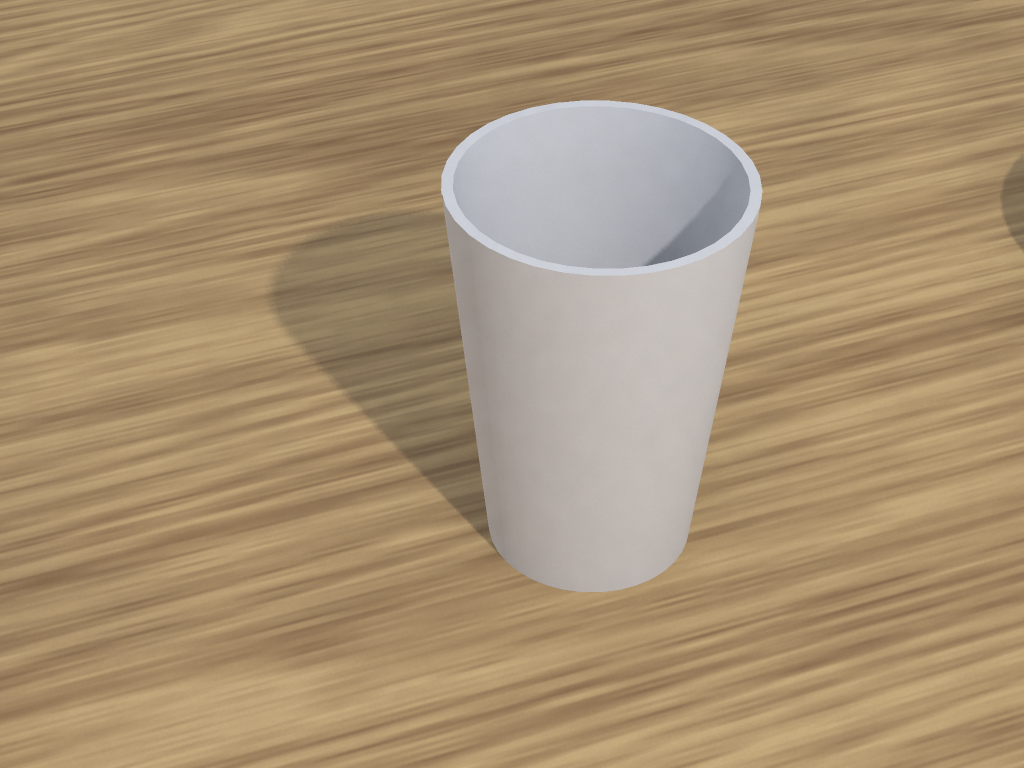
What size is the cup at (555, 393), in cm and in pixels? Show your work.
Actual span ≈ 13.1 cm
Edge pixels: (517, 570), (620, 102)
Span in pixels = √((620 − 517)² + (570 − 102)²) = 479 px
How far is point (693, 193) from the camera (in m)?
0.599
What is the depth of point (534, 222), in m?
0.611
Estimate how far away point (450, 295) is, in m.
0.726
